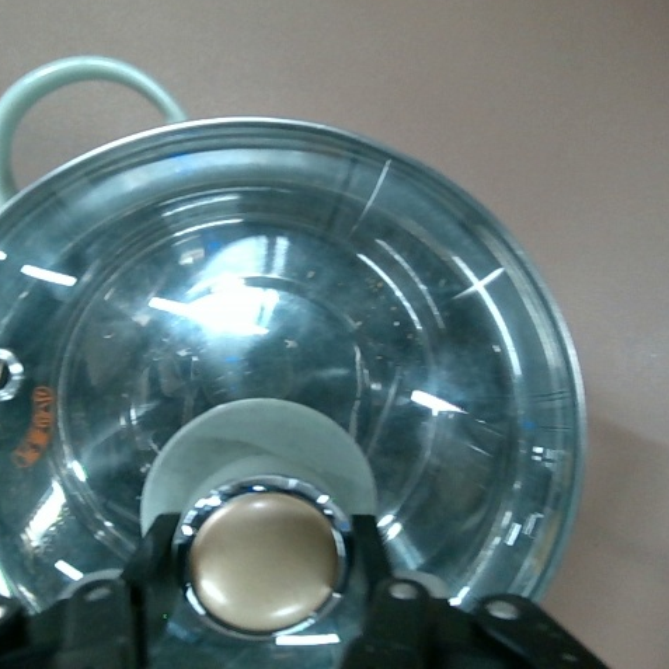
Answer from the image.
Teleop here, how wide is the smooth tan knob so I can set the jaws? Give it in centimetres. Tell me briefly.
Answer: Width-wise, the smooth tan knob comes in at 3.6 cm.
